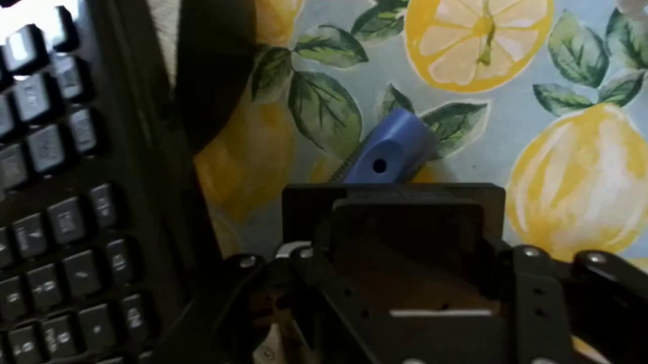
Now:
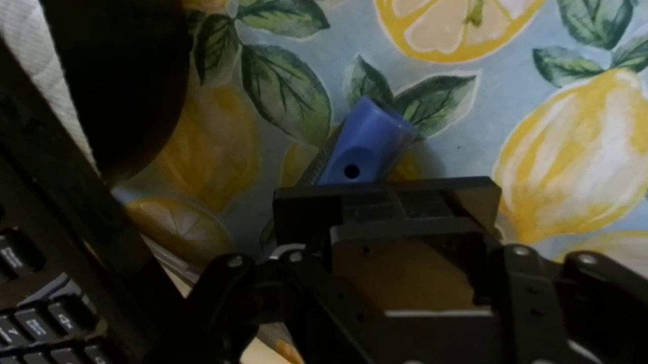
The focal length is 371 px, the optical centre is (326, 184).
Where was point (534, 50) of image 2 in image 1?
[534, 86]
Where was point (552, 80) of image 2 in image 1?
[551, 110]
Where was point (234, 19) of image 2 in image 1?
[291, 51]
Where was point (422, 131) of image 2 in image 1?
[441, 150]
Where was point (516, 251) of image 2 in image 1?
on the gripper
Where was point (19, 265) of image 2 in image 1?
[86, 142]
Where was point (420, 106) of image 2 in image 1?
[440, 128]
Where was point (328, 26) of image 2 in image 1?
[367, 60]
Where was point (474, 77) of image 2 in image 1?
[485, 104]
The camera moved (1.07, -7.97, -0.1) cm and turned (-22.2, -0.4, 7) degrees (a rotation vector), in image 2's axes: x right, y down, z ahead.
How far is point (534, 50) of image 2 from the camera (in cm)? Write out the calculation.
Same point in image 1: (534, 86)
Lens distortion: small
With the camera's turn undone = (534, 86) rotated by (22.2, 0.4, -7) degrees = (559, -130)
Parallax in y = -130 − 50 = -180 px
Pixels from centre = -130 − 184 = -314 px
Depth = (focal length × move down − pixels from centre × move ahead) / parallax = (371 × (-7.97) − (-314) × (-0.1)) / (-180) = (-2956.87 − 31.4) / (-180) = -2988.27 / (-180) = 16.6 cm
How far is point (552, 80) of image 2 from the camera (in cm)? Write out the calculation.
Same point in image 1: (551, 110)
Lens distortion: small
With the camera's turn undone = (551, 110) rotated by (22.2, 0.4, -7) degrees = (576, -98)
Parallax in y = -98 − 80 = -178 px
Pixels from centre = -98 − 184 = -282 px
Depth = (focal length × move down − pixels from centre × move ahead) / parallax = (371 × (-7.97) − (-282) × (-0.1)) / (-178) = (-2956.87 − 28.2) / (-178) = -2985.07 / (-178) = 16.8 cm
